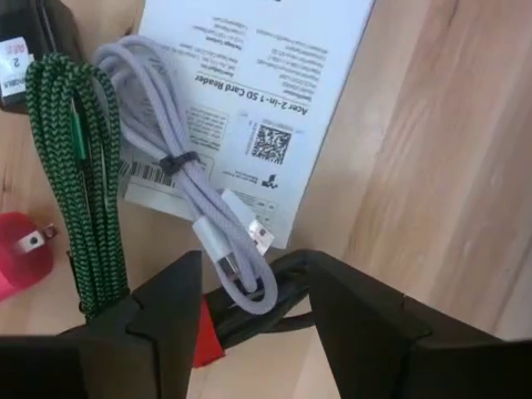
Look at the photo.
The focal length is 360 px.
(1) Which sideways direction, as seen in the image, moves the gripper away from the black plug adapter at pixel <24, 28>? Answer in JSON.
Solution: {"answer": "right"}
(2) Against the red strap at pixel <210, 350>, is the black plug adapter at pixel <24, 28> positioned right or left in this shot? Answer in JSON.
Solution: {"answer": "left"}
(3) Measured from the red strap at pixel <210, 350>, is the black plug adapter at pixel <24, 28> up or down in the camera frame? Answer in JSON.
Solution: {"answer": "up"}
